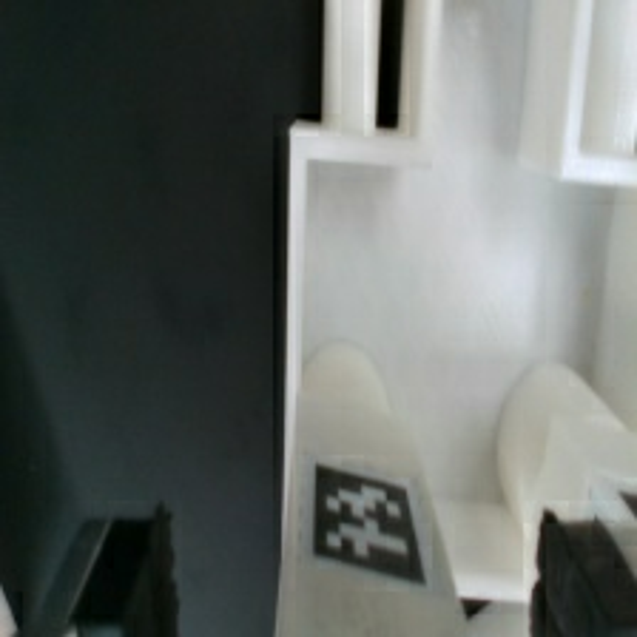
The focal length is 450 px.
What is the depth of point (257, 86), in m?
0.136
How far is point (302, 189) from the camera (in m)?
0.114
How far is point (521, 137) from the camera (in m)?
0.138
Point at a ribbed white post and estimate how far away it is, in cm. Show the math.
Location: (354, 27)
Opposite edges: (326, 65), (377, 67)
Apparent span = √((377 − 326)² + (67 − 65)²) = 51 px
True span ≈ 1.4 cm
Distance = focal length × true span ÷ apparent span = 450 × 1.4 ÷ 51 = 12.4 cm
